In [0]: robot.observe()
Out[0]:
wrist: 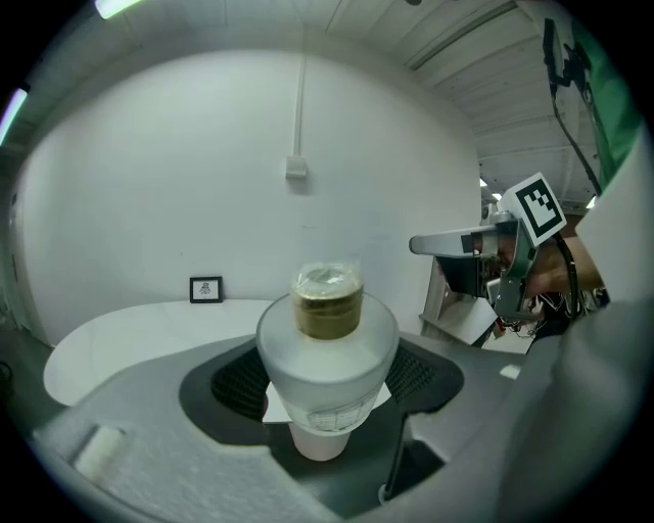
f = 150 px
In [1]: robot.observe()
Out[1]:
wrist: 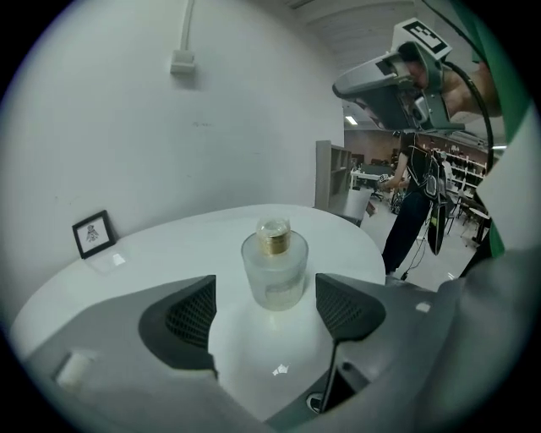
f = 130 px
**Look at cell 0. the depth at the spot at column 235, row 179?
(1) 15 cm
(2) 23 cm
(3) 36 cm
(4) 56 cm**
4

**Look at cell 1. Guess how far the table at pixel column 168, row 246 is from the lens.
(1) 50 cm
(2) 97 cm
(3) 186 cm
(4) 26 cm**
4

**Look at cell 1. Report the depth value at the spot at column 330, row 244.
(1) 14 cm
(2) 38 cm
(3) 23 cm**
3

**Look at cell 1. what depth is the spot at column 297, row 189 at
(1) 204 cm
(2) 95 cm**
2

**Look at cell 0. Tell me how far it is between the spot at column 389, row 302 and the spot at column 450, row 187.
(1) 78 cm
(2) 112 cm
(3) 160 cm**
2

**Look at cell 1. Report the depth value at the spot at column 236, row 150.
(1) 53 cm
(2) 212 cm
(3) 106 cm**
1

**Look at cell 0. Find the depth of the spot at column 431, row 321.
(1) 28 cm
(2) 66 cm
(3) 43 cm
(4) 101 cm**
4

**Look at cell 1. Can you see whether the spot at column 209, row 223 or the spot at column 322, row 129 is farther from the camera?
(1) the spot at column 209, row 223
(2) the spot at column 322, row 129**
2

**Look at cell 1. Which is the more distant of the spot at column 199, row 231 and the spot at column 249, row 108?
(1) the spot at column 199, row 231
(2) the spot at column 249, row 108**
2

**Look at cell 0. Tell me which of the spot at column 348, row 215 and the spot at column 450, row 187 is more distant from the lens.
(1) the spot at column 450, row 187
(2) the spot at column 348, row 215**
1

